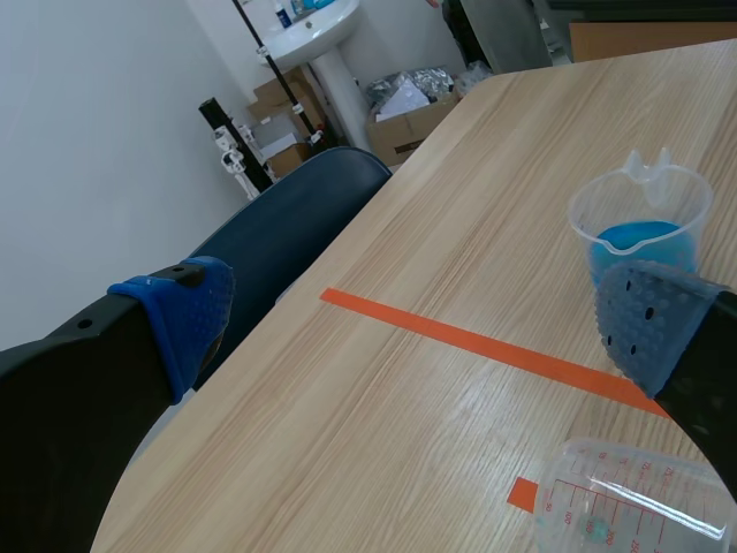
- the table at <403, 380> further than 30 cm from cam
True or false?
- True
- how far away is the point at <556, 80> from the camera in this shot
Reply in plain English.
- Looks like 70.6 cm.
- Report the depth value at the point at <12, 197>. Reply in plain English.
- It's roughly 99.8 cm from the lens.
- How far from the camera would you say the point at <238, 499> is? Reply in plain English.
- Close to 41.0 cm.
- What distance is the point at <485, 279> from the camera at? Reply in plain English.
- Around 46.9 cm.
